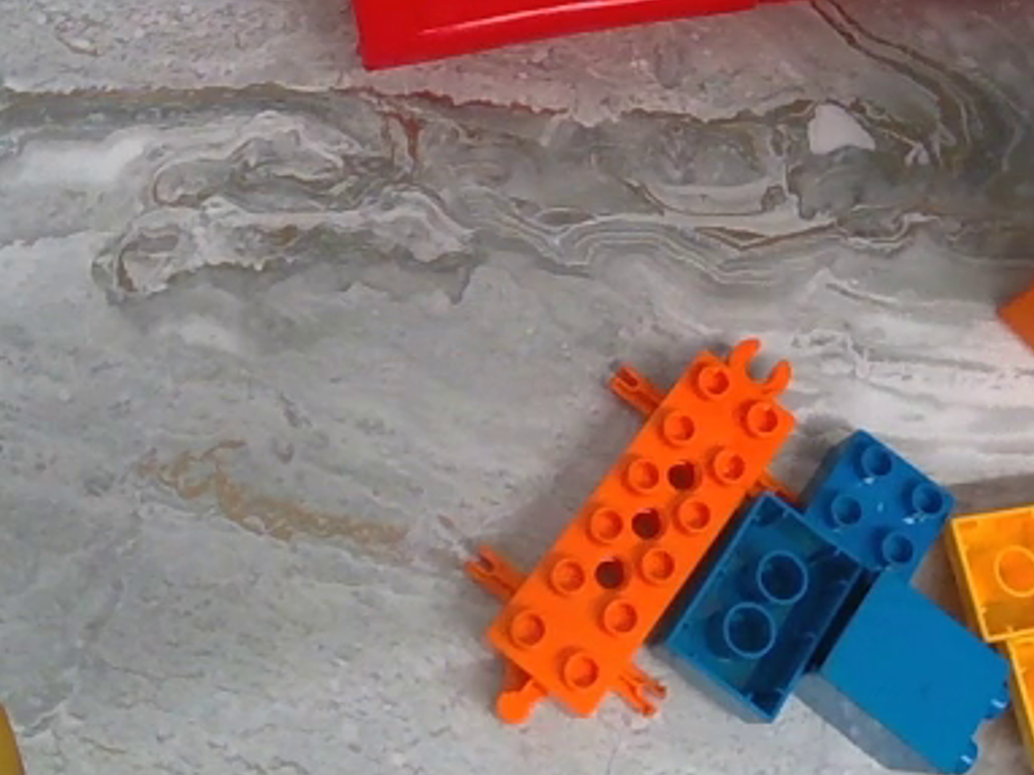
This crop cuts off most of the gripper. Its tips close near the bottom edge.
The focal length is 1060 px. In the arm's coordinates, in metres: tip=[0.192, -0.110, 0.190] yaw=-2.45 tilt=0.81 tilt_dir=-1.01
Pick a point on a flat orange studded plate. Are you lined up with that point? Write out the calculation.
Flat orange studded plate: pixel (643, 530)
Spot straight below the gripper: (444, 755)
Offset right in the image: about 0.049 m
Offset up in the image: about 0.054 m
Image right, in the arm's axes = (cos(yaw), sin(yaw)) = (cos(-2.45), sin(-2.45)) = (-0.770, -0.638)
Image up, in the arm's axes = (-sin(yaw), cos(yaw)) = (0.638, -0.770)
Move = offset right * image right + offset up * image up = 0.049 * (-0.770, -0.638) + 0.054 * (0.638, -0.770) = (-0.003, -0.073) m
Goal = tip + move = (0.192, -0.110) + (-0.003, -0.073) = (0.189, -0.183) m
Length of the move = sqrt((-0.003)^2 + (-0.073)^2) = 0.073 m
Lined up (within 0.02 m)? 0.073 >= 0.02, so no
